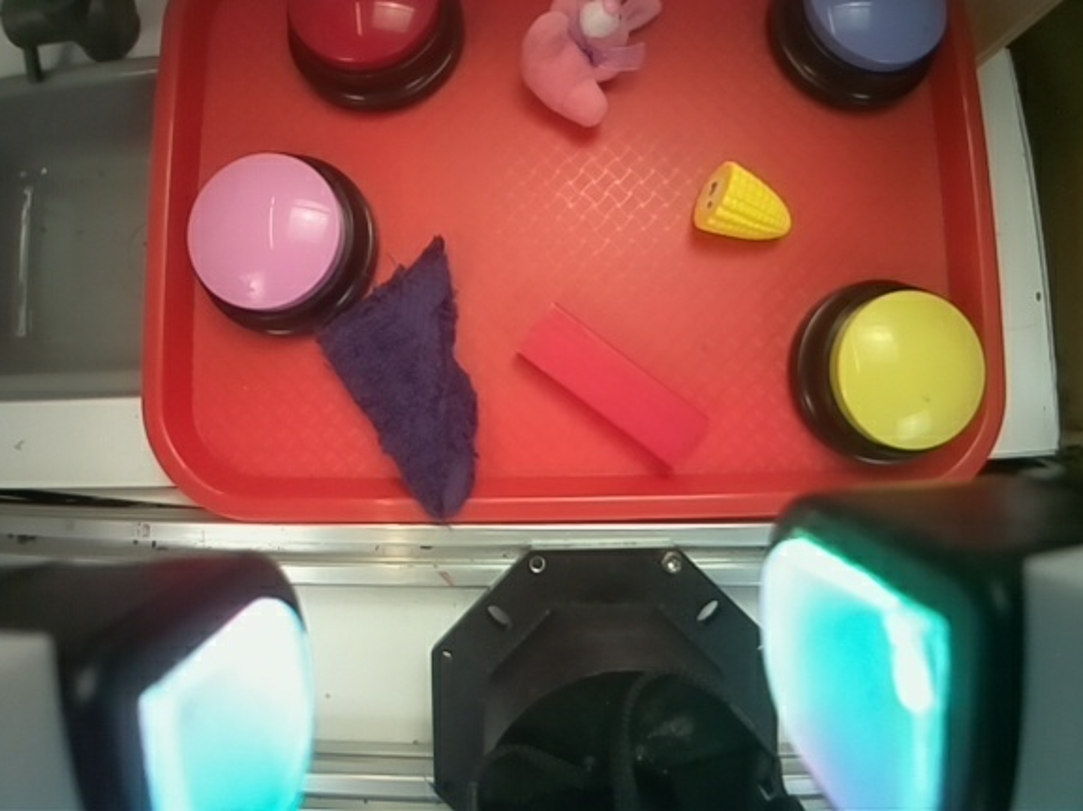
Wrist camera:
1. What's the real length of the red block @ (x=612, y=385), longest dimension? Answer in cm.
9.3 centimeters
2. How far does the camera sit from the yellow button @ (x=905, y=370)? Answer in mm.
265 millimeters
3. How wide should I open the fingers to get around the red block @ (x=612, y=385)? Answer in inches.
1.1 inches
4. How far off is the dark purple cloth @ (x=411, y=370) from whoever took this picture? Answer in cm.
28.6 centimeters
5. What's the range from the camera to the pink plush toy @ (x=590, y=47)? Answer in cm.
27.8 centimeters
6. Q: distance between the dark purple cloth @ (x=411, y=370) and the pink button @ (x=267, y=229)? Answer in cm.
8.8 centimeters
